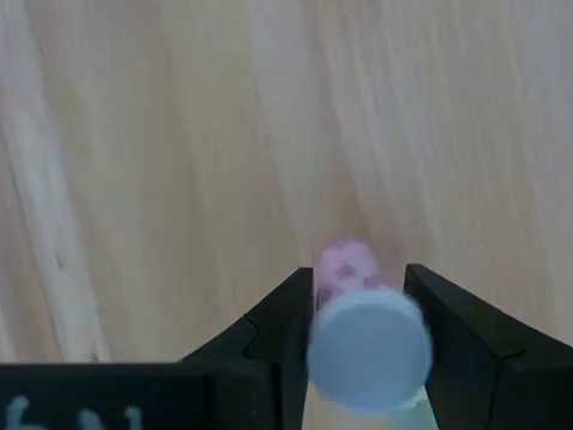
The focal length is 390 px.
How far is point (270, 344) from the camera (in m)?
0.06
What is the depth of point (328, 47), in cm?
13.3
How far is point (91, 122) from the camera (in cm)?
13.3
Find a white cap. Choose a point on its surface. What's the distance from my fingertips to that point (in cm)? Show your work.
Where the fingertips would meet: pixel (358, 284), depth: about 10.9 cm
White cap: pixel (368, 357), depth: about 7.5 cm
Forward = object depth - fingertip depth = 7.5 - 10.9 = -3.4 cm
Right of the fingertips: about -0.1 cm
Down from the fingertips: about 0.8 cm
Straight-line distance = sqrt(forward^2 + right^2 + down^2) = sqrt((-3.4)^2 + (-0.1)^2 + 0.8^2) = 3.5 cm
